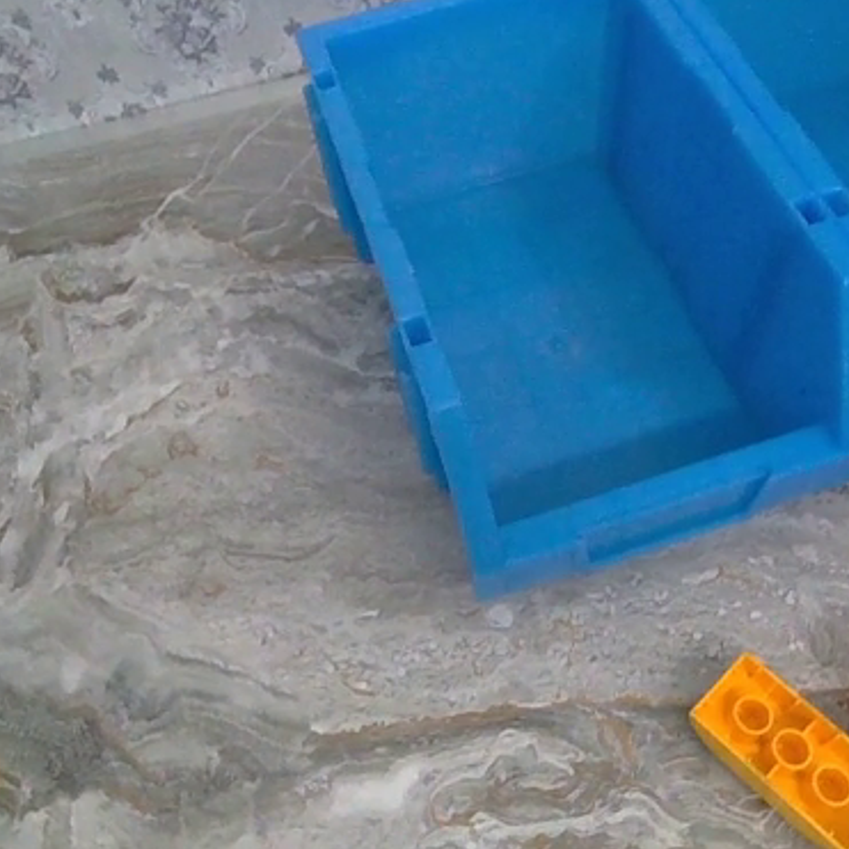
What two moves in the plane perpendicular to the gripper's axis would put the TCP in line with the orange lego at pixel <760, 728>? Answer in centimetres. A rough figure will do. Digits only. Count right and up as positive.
(+12, -16)
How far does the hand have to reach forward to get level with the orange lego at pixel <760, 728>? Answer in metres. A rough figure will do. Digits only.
0.17
